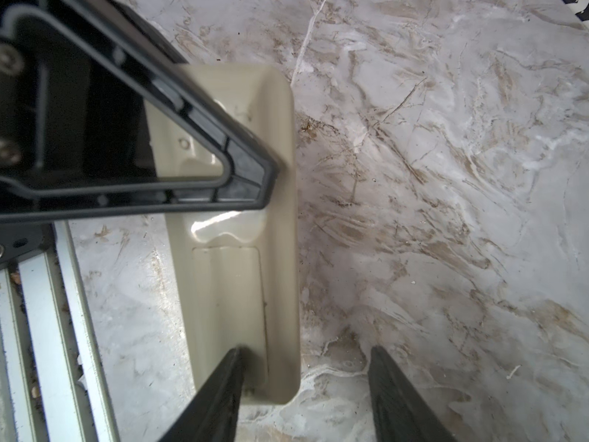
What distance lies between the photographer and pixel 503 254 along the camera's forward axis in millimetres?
243

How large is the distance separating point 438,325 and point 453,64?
30.4 cm

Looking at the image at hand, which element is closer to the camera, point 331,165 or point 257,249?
point 257,249

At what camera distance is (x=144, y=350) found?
0.211m

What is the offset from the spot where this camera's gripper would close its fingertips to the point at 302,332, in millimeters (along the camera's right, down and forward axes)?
(4, 42, 123)

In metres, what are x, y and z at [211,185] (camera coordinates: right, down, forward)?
(-0.025, -0.010, 0.075)

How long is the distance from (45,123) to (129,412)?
216mm

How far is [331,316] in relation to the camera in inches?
8.72

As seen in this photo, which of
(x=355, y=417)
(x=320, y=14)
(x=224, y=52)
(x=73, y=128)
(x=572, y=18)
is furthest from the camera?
(x=572, y=18)

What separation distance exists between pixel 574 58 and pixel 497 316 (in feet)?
1.217

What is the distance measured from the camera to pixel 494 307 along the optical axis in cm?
22.9

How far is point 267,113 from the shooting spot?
0.079 metres

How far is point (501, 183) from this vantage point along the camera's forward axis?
266mm

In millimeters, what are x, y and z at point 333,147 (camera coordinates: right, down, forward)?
(43, -76, 270)

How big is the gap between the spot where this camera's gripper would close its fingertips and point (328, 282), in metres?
0.138

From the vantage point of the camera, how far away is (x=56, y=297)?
221mm

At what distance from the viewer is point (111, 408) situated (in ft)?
0.655

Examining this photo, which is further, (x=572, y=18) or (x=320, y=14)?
(x=572, y=18)

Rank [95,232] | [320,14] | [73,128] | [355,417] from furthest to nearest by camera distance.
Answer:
1. [320,14]
2. [95,232]
3. [355,417]
4. [73,128]

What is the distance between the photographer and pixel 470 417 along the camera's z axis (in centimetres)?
20.3

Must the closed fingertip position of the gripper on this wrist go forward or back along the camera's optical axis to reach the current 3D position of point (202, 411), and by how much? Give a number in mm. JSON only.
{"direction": "back", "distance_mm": 29}

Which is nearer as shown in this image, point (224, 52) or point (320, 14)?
point (224, 52)

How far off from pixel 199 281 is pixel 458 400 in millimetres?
242

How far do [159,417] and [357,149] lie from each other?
28.5 cm

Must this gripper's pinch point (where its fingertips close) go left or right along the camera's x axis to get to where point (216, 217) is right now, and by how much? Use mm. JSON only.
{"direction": "left", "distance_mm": 31}

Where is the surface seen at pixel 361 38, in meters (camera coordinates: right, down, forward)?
(0.087, -0.221, 0.315)
